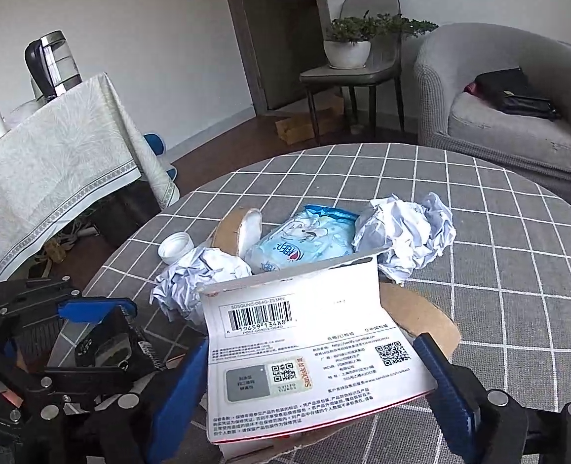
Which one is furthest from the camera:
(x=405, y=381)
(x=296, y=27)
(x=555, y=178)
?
(x=296, y=27)

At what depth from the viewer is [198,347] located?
4.06 inches

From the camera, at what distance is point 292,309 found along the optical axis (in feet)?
0.375

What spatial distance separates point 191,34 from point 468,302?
7.522 ft

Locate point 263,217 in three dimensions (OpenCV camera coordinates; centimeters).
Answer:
(-1.9, -1.3, 26.4)

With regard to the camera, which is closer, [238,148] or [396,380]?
[396,380]

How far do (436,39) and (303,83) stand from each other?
2.165 feet

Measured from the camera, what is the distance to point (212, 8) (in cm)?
175.6

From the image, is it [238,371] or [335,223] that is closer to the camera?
[238,371]

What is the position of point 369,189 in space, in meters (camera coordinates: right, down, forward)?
(0.074, -0.038, 0.262)

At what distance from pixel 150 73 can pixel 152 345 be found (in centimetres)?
202.9

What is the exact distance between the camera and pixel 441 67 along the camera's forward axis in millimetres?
715

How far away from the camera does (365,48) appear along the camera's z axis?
3.874ft

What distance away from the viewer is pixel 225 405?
0.270 feet

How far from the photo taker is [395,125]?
1603 millimetres

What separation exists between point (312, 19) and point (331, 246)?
2.886 metres

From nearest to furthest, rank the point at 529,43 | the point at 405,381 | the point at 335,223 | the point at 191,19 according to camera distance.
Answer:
the point at 405,381 < the point at 335,223 < the point at 529,43 < the point at 191,19

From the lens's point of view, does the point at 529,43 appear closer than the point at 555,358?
No

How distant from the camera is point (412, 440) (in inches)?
4.06

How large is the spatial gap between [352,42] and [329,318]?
1.347m

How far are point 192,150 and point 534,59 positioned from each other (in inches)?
84.17

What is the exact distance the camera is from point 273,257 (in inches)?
7.53

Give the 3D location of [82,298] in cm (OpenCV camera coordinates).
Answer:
(-14.7, 4.4, 17.9)
